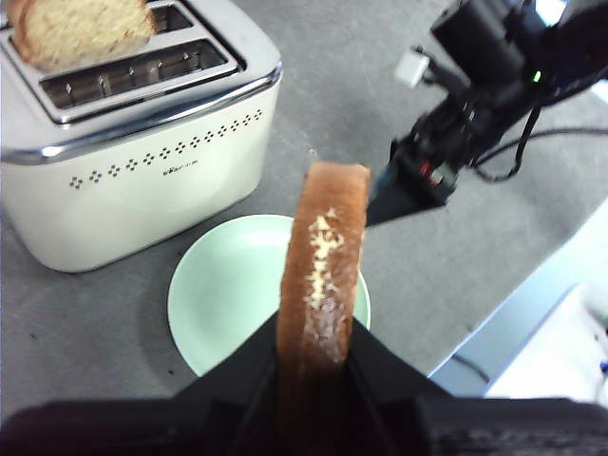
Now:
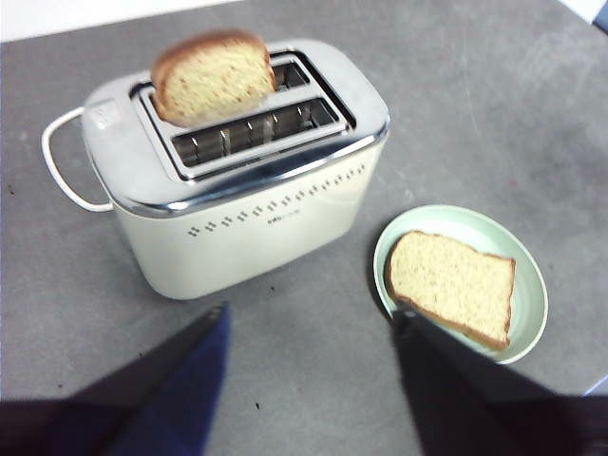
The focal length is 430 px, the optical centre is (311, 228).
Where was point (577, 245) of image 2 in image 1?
[466, 188]
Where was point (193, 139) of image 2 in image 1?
[67, 85]
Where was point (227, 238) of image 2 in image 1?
[117, 192]
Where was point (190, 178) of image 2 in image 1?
[64, 121]
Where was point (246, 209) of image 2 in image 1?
[135, 156]
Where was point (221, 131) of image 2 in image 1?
[100, 77]
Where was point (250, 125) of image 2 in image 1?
[132, 71]
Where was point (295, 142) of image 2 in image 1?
[182, 82]
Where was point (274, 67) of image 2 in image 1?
[153, 10]
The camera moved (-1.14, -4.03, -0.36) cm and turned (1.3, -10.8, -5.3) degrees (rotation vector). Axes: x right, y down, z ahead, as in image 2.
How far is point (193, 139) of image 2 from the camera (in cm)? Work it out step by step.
Same point in image 1: (67, 85)
Lens distortion: small
Corrected for the turn = (67, 85) rotated by (-1.3, 10.8, 5.3) degrees = (178, 90)
Parallax in y = 90 - 139 = -49 px
Pixels from centre = 90 - 228 = -138 px
Depth = (focal length × move down - pixels from centre × move ahead) / parallax = (430 × (-4.03) - (-138) × (-0.36)) / (-49) = (-1732.9 - 49.68) / (-49) = -1782.58 / (-49) = 36.4 cm
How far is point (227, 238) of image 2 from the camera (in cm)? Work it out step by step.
Same point in image 1: (117, 192)
Lens distortion: small
Corrected for the turn = (117, 192) rotated by (-1.3, 10.8, 5.3) degrees = (211, 191)
Parallax in y = 191 - 238 = -47 px
Pixels from centre = 191 - 228 = -37 px
Depth = (focal length × move down - pixels from centre × move ahead) / parallax = (430 × (-4.03) - (-37) × (-0.36)) / (-47) = (-1732.9 - 13.32) / (-47) = -1746.22 / (-47) = 37.2 cm
